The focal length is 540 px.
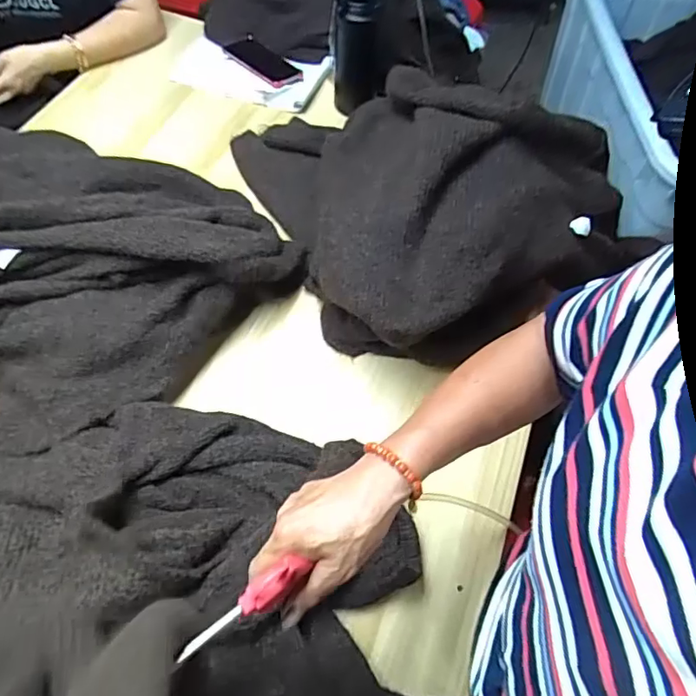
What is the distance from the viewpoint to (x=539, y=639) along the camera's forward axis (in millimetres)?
328

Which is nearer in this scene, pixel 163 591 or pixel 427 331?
pixel 163 591

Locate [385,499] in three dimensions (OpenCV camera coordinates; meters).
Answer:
(0.027, 0.110, 0.394)

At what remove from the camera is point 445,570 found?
62.2 cm

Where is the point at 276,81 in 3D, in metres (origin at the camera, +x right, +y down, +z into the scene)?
(-0.141, -0.526, 1.068)

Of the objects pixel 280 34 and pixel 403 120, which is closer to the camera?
pixel 403 120

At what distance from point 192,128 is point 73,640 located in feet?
2.96

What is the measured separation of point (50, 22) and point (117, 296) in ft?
2.55

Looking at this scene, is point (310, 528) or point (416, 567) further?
point (416, 567)

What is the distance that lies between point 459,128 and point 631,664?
0.63m

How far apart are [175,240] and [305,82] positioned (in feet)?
1.83

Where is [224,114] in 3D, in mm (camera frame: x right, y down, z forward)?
(-239, -451, 1049)

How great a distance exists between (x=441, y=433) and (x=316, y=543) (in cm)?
12.6

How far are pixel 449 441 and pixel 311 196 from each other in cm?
59.2

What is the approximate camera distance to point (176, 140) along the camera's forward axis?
1.03 meters

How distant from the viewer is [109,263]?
2.297 ft

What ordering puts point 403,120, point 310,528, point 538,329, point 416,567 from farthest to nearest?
point 403,120, point 416,567, point 538,329, point 310,528

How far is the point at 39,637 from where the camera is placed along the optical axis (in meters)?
0.42

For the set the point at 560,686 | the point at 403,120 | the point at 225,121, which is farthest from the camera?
the point at 225,121

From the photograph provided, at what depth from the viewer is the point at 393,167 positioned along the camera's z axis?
2.476 feet

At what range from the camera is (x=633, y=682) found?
0.24 meters

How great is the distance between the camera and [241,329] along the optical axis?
0.78m

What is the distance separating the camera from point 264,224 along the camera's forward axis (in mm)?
769
